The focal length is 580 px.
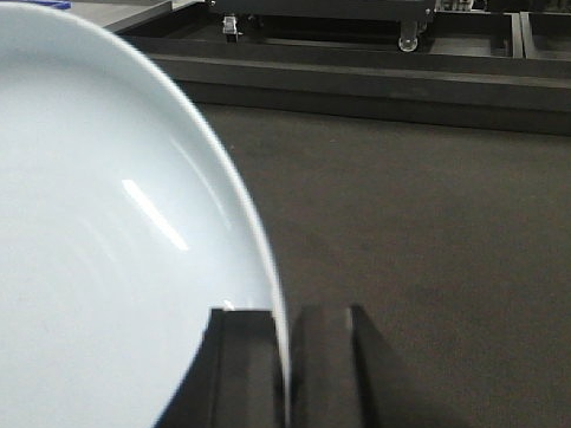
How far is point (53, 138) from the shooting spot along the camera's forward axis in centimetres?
17.1

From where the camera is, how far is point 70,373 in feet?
0.537

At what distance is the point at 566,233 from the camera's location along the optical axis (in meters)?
0.663

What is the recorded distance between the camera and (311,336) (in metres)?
0.103

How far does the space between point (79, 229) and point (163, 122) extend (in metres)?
0.040

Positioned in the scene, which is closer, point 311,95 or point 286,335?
point 286,335

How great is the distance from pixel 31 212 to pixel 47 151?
18mm

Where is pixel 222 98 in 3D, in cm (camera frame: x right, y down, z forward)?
(-12.1, -22.3, 112.0)

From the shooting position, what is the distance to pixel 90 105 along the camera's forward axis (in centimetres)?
16.7

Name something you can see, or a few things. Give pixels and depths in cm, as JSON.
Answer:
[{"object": "plate", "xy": [58, 278], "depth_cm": 16.7}]

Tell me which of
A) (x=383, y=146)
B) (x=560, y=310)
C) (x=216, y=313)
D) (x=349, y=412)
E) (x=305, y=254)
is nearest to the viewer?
(x=349, y=412)

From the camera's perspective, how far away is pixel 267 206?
0.800 m

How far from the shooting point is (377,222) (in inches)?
28.90

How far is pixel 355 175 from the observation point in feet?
2.847

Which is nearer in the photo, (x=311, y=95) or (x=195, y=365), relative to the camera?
(x=195, y=365)

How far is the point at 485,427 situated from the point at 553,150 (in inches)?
19.35

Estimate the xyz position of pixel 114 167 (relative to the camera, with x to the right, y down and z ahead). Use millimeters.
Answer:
(-49, -13, 168)
